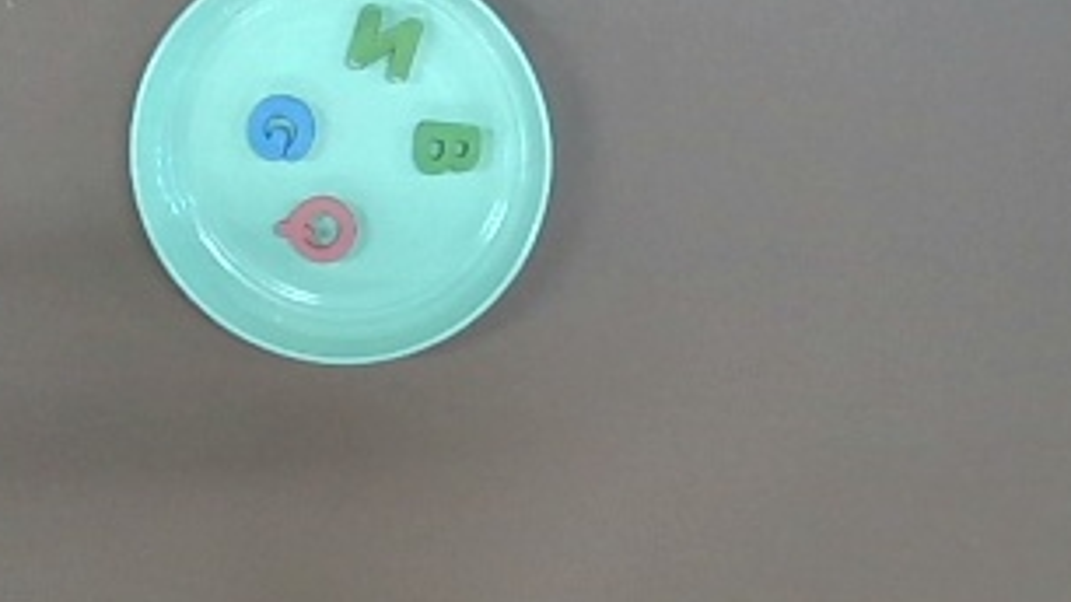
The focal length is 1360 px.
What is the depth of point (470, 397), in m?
0.687
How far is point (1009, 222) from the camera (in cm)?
65.9
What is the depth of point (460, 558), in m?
0.706
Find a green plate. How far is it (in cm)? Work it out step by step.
Position in the image: (337, 113)
Edges: (193, 6), (490, 303)
Size in pixels = √((490 − 193)² + (303 − 6)²) = 420 px
True size ≈ 19.7 cm
Depth = focal length × true size ÷ size in pixels = 1360 × 19.7 ÷ 420 = 63.8 cm
